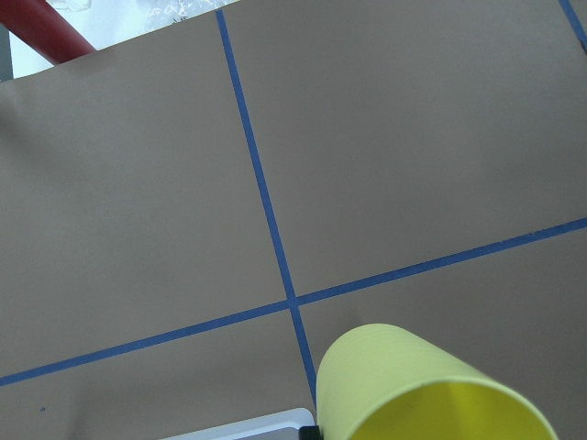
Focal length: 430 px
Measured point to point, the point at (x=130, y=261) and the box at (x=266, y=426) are 26.2 centimeters apart.
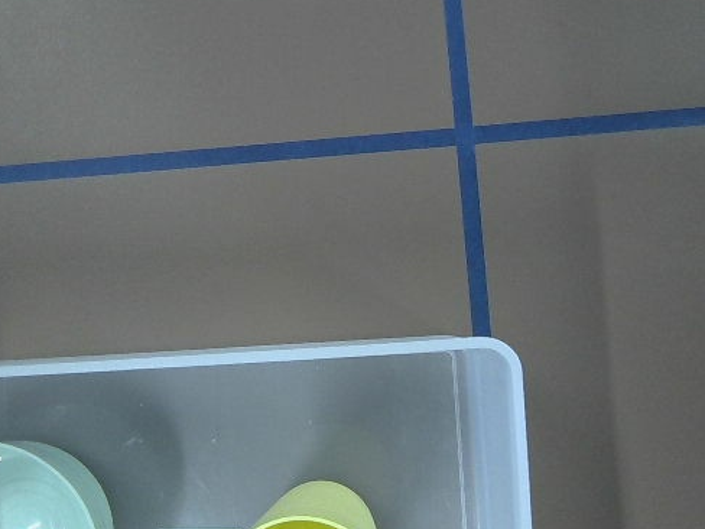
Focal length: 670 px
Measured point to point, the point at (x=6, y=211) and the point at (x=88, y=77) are 8.9 centimeters apart.
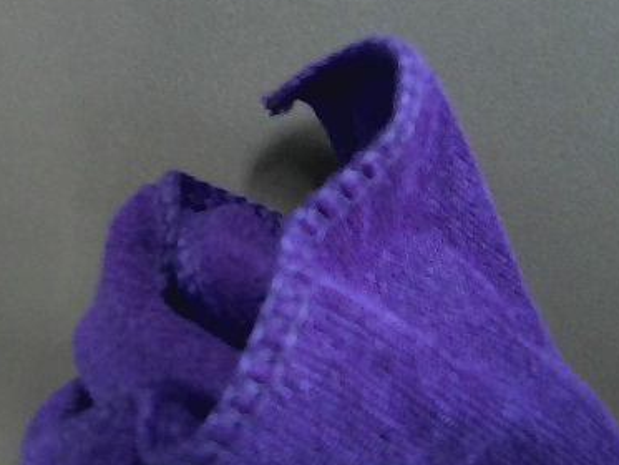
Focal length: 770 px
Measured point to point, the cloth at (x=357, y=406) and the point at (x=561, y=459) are 3.5 centimeters apart.
